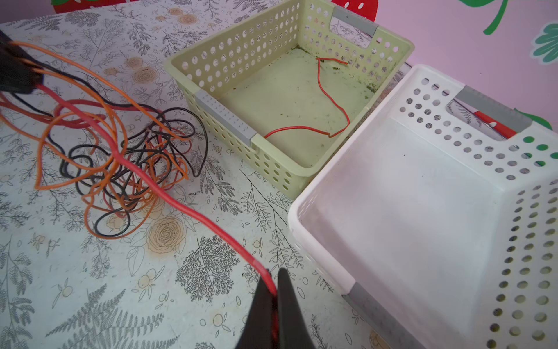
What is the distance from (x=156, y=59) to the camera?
350 mm

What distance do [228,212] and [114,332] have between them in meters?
0.137

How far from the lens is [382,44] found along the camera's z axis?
0.312 m

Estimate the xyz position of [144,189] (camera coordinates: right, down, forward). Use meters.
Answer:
(-0.144, 0.020, 0.215)

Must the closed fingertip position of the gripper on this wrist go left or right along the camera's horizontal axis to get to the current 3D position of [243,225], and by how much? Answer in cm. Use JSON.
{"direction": "left", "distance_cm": 3.7}

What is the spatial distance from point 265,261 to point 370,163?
0.192 m

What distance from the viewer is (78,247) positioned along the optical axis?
201mm

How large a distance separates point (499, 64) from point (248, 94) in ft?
1.423

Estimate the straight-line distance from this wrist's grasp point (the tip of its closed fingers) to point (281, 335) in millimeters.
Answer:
34

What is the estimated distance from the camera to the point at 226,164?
262 millimetres

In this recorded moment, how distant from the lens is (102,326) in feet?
0.571

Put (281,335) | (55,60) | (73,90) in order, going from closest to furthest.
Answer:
(281,335) → (73,90) → (55,60)

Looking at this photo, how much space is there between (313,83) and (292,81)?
37 millimetres

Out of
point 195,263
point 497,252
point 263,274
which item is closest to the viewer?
point 263,274

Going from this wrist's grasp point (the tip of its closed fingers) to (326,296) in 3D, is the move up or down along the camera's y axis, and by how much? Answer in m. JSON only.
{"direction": "down", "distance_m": 0.071}

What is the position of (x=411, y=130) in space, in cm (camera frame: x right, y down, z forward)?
(22.2, -6.0, 32.0)

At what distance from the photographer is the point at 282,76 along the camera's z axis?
0.352m

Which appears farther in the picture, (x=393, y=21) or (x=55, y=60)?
(x=393, y=21)

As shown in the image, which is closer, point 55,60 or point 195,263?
point 195,263

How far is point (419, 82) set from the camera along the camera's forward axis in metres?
0.283

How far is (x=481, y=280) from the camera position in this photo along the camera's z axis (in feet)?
0.713

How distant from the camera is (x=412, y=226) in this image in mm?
242

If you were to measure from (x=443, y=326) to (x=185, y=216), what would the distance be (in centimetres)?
28.9

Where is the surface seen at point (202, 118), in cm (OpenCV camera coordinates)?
(-9.9, -6.5, 26.6)

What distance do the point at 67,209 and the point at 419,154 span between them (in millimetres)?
463

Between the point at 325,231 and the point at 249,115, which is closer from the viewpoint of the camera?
the point at 325,231

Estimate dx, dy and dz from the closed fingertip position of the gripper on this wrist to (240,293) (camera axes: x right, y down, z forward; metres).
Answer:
(-0.034, 0.065, 0.101)
